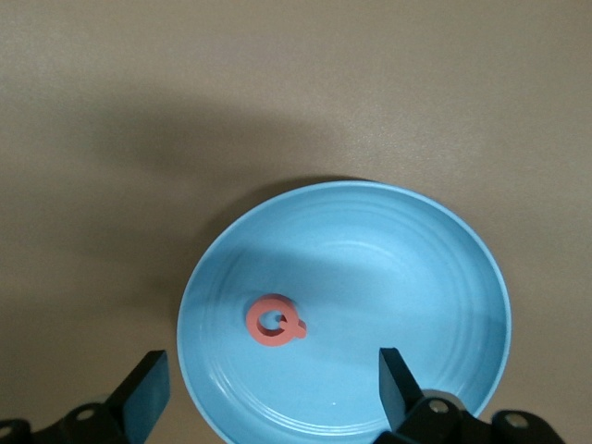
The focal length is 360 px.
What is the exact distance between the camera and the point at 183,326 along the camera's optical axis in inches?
8.11

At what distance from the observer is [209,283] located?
20.9 cm

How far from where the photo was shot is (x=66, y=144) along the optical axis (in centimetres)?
20.5

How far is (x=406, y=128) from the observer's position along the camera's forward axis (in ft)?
0.683

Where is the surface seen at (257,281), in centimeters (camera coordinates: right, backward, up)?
(-2.5, -22.2, -3.6)

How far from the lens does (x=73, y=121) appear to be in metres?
0.203

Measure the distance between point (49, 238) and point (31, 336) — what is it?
0.227 feet

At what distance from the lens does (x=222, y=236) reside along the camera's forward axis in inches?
7.51

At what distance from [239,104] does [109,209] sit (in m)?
0.100

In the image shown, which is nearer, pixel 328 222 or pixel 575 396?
pixel 328 222

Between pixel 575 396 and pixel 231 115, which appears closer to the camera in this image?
pixel 231 115

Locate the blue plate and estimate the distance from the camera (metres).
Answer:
(388, 278), 0.224 metres

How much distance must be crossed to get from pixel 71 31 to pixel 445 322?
0.911ft

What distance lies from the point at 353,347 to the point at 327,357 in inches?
0.72

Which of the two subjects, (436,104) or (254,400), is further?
(254,400)

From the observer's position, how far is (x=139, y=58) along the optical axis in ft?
0.645

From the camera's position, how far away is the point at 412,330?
0.232 m

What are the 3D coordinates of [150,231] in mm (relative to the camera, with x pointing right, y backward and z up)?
(-90, -218, -5)
